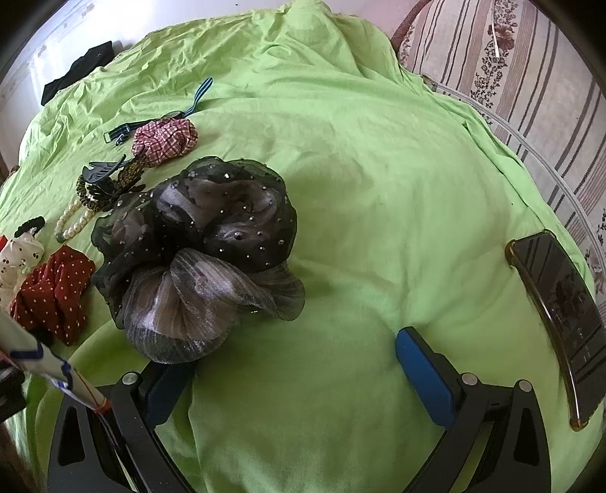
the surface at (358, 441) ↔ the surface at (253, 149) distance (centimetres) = 21.6
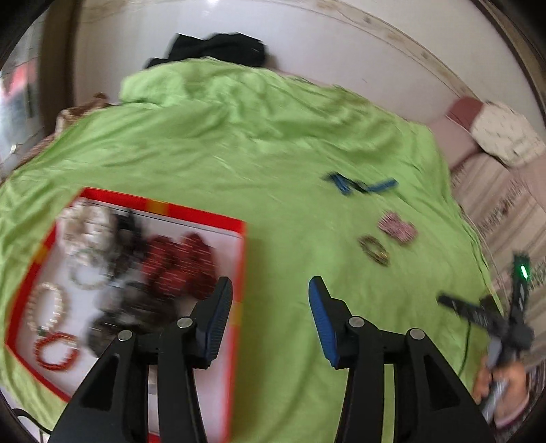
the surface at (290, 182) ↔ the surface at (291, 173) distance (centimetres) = 3.4
